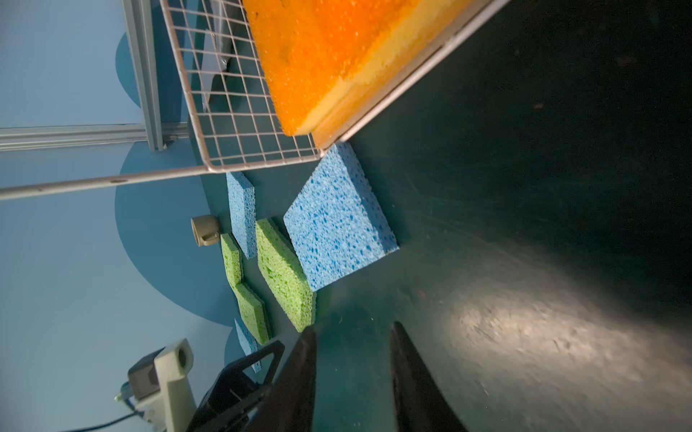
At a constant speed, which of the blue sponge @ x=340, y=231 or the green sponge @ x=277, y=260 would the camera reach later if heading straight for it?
the green sponge
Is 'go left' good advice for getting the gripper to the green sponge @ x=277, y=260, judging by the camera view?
yes
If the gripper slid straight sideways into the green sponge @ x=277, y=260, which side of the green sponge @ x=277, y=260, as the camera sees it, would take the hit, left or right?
right
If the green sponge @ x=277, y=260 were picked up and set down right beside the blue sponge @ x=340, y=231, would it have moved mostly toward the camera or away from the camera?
toward the camera
